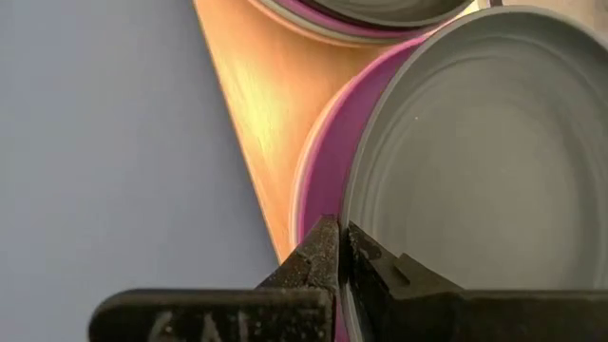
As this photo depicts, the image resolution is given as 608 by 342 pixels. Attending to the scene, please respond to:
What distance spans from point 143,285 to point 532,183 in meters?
0.249

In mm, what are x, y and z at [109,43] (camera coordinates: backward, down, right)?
(-196, -84, -126)

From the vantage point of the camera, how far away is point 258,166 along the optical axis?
187 mm

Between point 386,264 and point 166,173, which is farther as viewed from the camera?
point 166,173

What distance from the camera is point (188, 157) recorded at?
217 millimetres

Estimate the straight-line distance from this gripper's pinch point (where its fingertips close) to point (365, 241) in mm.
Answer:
28

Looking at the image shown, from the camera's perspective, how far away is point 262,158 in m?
0.187

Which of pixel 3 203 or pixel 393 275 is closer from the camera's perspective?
pixel 393 275

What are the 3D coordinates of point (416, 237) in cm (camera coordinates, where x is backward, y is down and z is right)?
(-13.8, 2.9, 5.0)

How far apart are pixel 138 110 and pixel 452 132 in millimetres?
192

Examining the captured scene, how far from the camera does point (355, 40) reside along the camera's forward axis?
0.161m

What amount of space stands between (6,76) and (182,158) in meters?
0.109

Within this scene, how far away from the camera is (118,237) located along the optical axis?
0.208 m

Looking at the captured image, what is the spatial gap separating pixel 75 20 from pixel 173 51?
58 mm

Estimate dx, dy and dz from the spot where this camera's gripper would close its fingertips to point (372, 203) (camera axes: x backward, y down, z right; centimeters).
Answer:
(-2.0, -0.5, 1.8)

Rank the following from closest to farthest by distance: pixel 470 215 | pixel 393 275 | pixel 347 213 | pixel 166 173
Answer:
pixel 393 275 → pixel 347 213 → pixel 470 215 → pixel 166 173

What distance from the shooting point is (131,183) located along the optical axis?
20.7cm

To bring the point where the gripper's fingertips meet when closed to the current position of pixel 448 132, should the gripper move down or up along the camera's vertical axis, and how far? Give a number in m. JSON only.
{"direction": "up", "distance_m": 0.037}

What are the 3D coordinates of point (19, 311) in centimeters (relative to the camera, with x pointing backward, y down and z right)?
(-19.3, 8.8, -18.2)

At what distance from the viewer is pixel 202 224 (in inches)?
8.84

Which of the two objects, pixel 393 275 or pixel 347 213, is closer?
pixel 393 275

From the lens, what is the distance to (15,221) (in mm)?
189

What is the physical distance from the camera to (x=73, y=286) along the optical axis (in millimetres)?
202

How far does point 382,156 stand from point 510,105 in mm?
73

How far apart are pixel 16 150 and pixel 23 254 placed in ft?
0.213

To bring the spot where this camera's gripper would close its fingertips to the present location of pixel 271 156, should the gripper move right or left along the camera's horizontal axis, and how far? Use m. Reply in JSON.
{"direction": "left", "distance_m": 0.031}

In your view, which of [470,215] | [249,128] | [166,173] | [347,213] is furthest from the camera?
[166,173]
